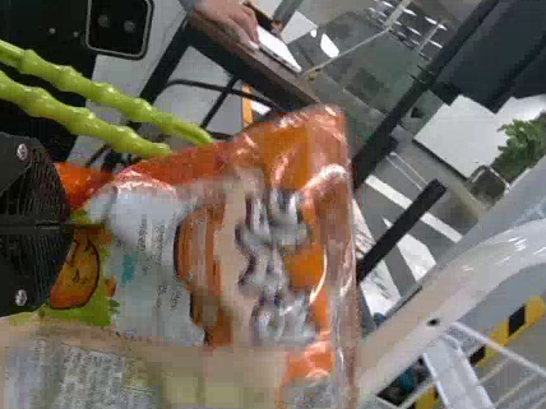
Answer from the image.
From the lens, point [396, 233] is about 1.903 metres away.
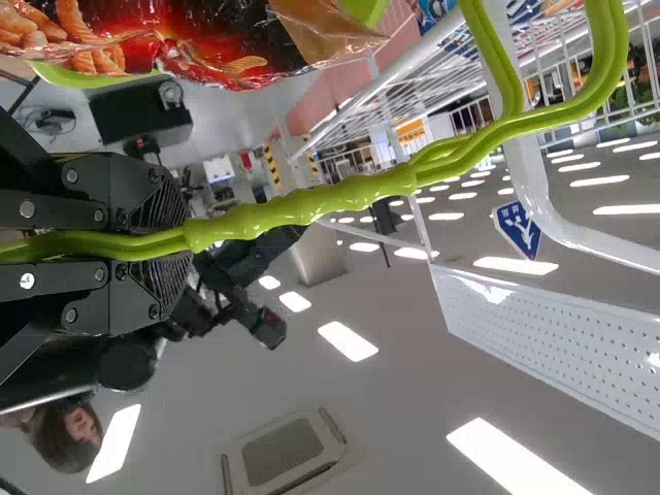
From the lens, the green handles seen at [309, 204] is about 0.152 metres away.
